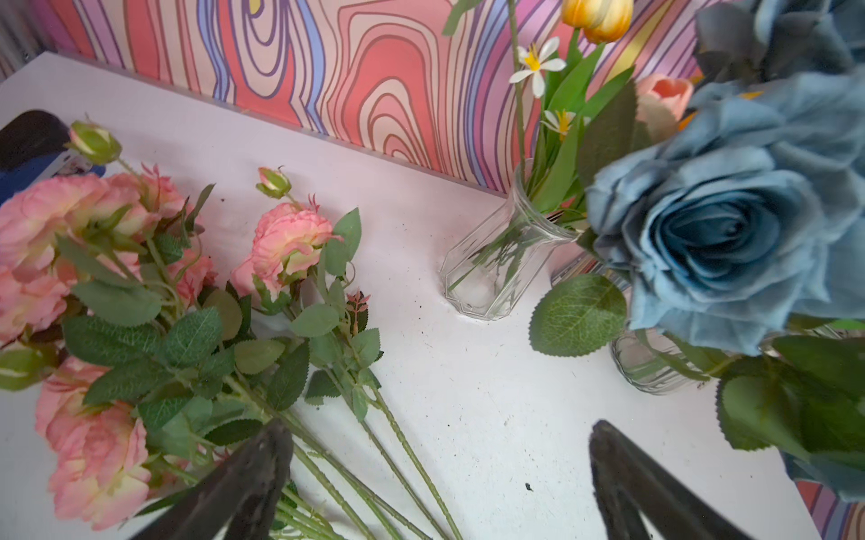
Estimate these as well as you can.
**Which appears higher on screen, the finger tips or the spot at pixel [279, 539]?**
The finger tips.

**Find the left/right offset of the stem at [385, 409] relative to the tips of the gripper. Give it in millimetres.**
left by 48

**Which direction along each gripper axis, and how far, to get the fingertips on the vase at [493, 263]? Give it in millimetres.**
right by 66, then down by 62, then forward by 238

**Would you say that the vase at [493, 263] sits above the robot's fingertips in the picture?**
Yes.

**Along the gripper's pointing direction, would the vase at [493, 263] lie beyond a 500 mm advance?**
No.

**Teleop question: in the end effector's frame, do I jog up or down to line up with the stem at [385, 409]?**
down

